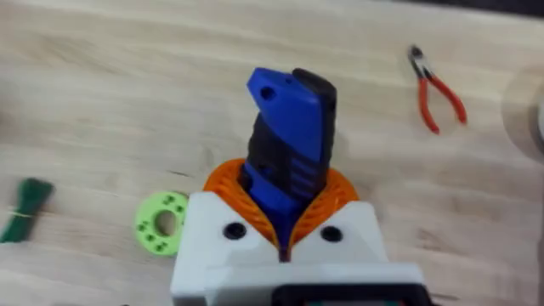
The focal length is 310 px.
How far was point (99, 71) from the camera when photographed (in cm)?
49.8

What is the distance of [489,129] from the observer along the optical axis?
46.4cm

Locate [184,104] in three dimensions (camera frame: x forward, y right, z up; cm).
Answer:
(48.5, -14.3, 6.7)

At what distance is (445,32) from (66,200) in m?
0.639

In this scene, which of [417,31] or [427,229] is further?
[417,31]

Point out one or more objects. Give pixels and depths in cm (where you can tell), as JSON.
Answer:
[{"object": "screwdriver", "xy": [285, 161]}, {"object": "red-handled pliers", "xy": [424, 93], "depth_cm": 46.7}]

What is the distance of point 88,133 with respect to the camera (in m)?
0.485

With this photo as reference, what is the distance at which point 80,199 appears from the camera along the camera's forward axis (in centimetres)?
47.2

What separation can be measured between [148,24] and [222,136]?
0.734 feet

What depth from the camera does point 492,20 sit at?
1.592ft

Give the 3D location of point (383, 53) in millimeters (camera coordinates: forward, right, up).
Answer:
(484, 168, 148)

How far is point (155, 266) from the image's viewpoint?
45.2 centimetres

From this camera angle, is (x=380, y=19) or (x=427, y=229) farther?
(x=380, y=19)

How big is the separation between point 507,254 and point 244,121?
423mm

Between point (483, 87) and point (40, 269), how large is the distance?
0.717 metres

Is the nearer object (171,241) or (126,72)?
(171,241)

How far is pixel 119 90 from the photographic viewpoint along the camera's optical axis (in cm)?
49.2

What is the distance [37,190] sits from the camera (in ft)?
1.499
